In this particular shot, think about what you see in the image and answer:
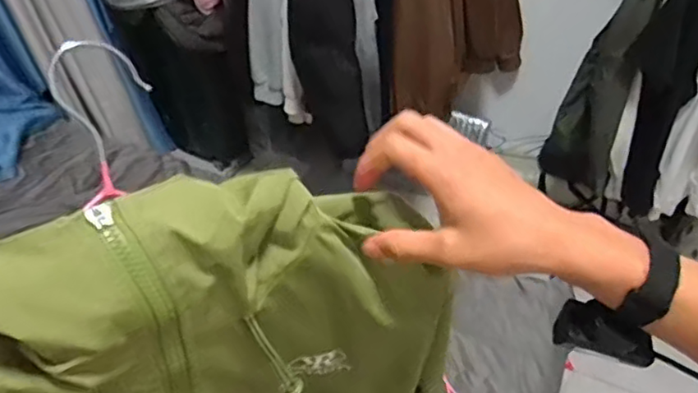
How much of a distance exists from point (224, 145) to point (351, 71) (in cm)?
89.5

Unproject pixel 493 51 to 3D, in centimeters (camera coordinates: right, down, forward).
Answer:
(46.7, -46.6, 188.4)

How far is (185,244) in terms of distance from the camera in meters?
0.343

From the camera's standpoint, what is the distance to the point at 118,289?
32.4cm

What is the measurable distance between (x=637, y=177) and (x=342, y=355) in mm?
1283

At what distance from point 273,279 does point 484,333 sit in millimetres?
1057

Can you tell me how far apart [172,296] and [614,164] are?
142.1 cm

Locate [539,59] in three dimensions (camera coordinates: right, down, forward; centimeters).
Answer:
(66.4, -47.7, 201.0)

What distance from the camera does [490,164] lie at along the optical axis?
0.393 metres

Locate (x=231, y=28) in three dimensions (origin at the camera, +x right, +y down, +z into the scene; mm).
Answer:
(-330, -500, 1906)

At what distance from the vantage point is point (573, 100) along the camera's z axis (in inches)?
59.71

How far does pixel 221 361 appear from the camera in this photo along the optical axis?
1.341 feet

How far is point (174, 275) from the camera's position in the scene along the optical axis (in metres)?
0.341

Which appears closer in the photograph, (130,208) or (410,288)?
(130,208)

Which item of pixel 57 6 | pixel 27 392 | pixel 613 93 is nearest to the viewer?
pixel 27 392

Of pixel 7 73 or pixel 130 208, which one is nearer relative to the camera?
pixel 130 208

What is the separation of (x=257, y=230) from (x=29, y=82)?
1.824 m

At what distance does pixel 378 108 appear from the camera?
168.5 centimetres

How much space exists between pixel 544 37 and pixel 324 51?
0.811 m

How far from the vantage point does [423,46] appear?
155.3 centimetres

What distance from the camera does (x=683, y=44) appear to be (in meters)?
1.237

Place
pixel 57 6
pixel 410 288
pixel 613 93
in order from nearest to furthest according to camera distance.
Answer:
pixel 410 288 → pixel 613 93 → pixel 57 6

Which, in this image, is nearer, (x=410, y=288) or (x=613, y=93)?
(x=410, y=288)
